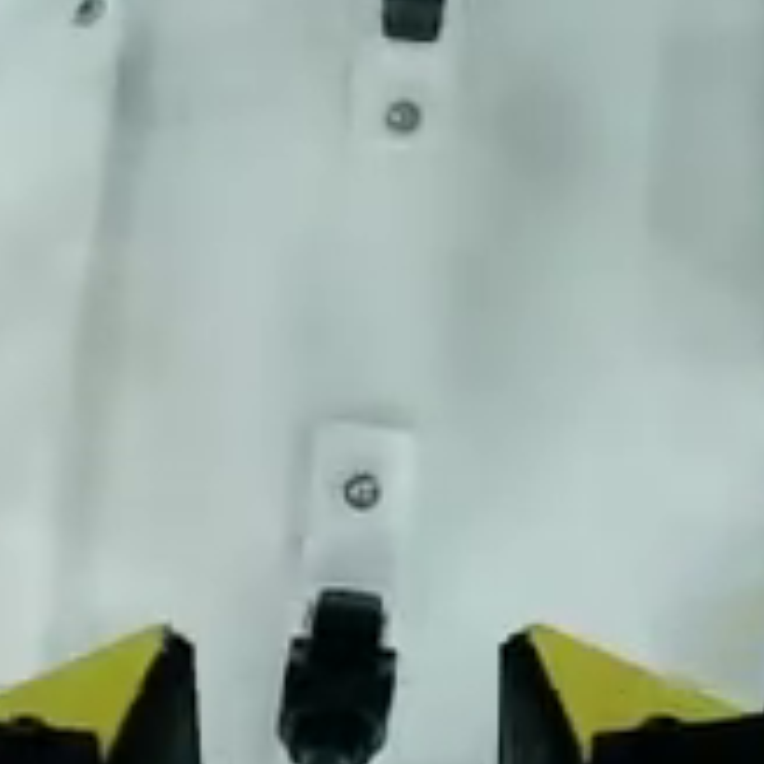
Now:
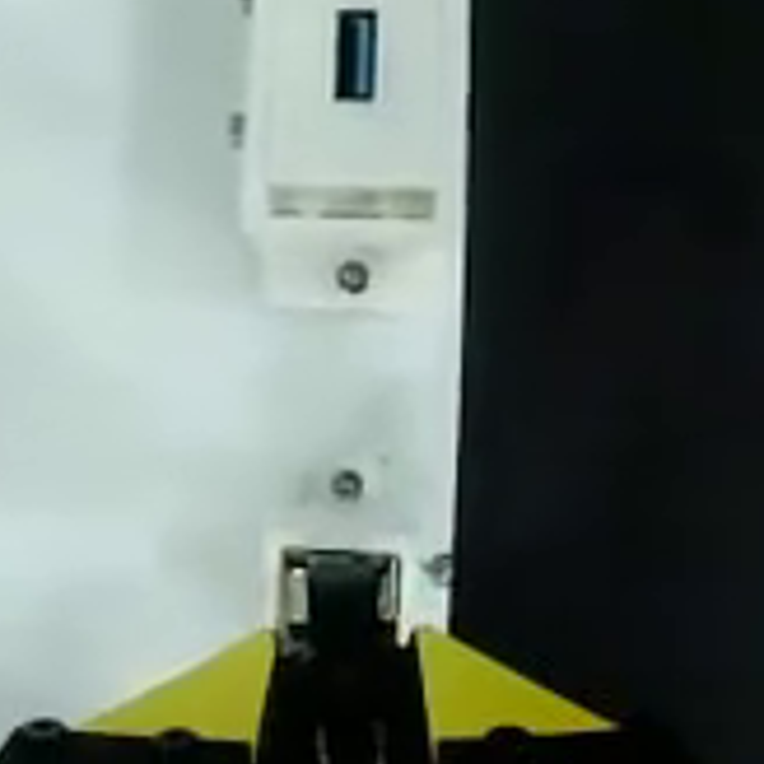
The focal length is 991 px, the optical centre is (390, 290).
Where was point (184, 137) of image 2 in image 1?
[704, 199]
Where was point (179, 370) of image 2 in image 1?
[700, 437]
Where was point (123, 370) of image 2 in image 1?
[643, 435]
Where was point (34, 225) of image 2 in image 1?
[554, 278]
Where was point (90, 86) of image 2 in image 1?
[617, 137]
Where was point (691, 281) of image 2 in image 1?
out of view
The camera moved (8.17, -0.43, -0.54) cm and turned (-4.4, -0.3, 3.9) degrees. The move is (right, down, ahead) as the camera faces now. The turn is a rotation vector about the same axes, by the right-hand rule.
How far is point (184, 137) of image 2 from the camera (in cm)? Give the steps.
Match in image 1: (704, 199)
Lens distortion: too large to triangulate
Estimated depth: about 15.1 cm
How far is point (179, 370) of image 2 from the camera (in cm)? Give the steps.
Match in image 1: (700, 437)
Lens distortion: too large to triangulate
Estimated depth: about 15.0 cm
